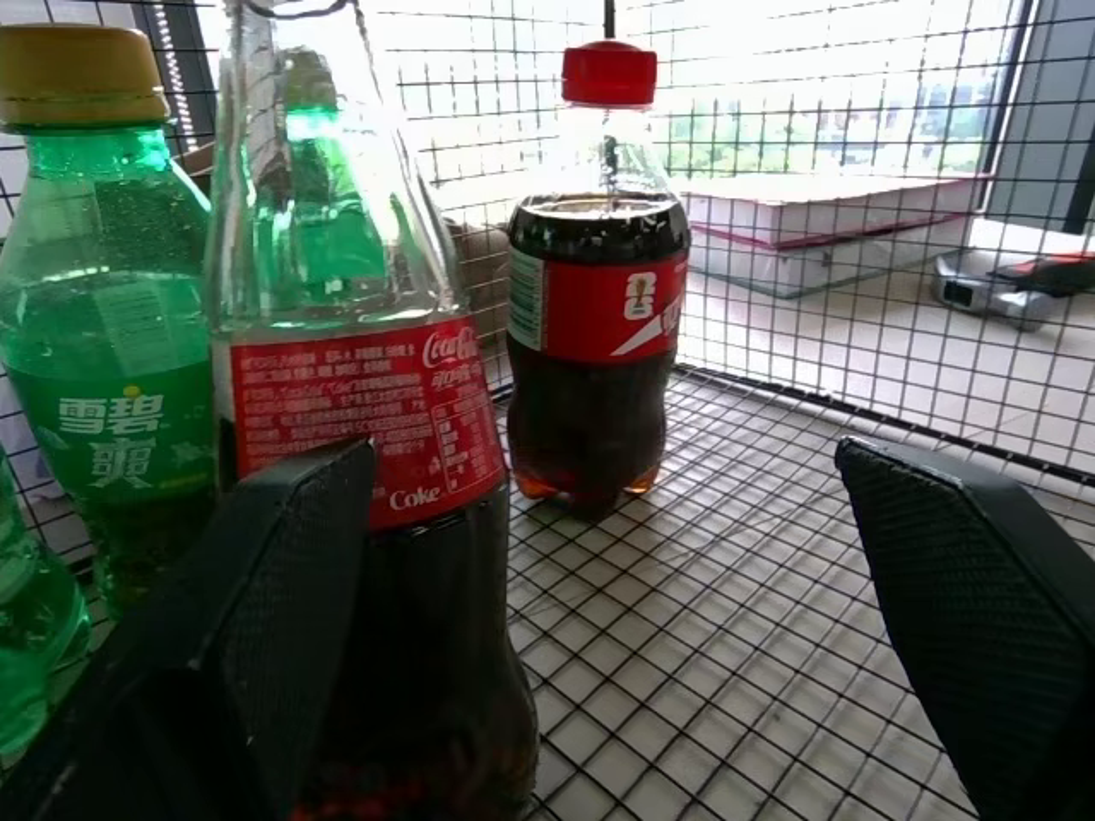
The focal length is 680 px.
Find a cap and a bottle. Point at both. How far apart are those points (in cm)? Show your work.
Cap: at (609, 72), depth ≈ 19.7 cm
Bottle: at (599, 240), depth ≈ 20.3 cm
Difference in the image plane ≈ 4.8 cm
Depth difference = 20.3 − 19.7 = 0.6 cm
Total distance = √(difference in the image plane² + depth difference²) = √(4.8² + 0.6²) = 4.8 cm
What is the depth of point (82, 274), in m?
0.141
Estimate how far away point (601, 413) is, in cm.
22.6
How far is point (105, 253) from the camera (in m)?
0.143
